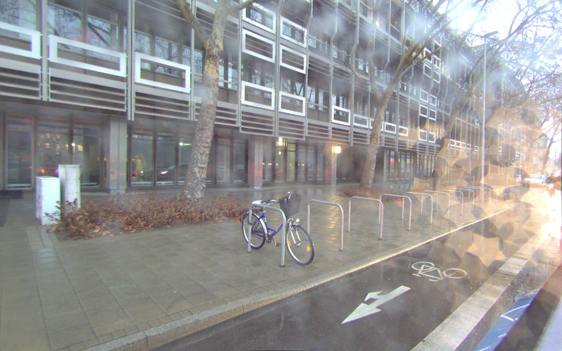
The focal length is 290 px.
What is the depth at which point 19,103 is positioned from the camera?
9835 millimetres

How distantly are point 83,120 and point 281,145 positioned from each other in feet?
47.1

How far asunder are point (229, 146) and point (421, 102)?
21459mm

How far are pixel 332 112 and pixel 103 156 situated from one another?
533 inches

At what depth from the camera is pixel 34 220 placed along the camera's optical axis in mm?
6720

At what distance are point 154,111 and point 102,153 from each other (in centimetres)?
373

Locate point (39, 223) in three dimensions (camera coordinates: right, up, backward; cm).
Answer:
(-524, -108, -642)

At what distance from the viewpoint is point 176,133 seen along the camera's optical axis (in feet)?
54.2

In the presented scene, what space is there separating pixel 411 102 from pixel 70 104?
89.5 feet

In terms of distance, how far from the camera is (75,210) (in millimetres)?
5954

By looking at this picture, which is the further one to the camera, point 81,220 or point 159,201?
point 159,201

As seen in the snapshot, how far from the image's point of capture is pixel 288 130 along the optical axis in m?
18.1

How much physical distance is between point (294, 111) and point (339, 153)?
11578 millimetres

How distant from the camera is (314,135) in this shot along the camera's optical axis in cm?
1815

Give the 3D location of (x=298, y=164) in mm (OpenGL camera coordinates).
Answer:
(1896, 634, -25614)

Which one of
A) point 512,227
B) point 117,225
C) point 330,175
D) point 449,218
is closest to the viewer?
point 117,225

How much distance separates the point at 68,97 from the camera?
1044 cm

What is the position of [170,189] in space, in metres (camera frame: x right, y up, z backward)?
(-5.15, -0.82, -14.00)

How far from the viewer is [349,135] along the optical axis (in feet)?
68.2

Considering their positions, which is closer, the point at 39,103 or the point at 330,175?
the point at 39,103

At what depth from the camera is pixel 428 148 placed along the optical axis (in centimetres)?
3130

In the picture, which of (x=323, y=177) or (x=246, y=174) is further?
(x=323, y=177)

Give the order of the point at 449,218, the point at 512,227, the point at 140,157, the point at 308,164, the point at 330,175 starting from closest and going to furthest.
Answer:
the point at 512,227 → the point at 449,218 → the point at 330,175 → the point at 308,164 → the point at 140,157
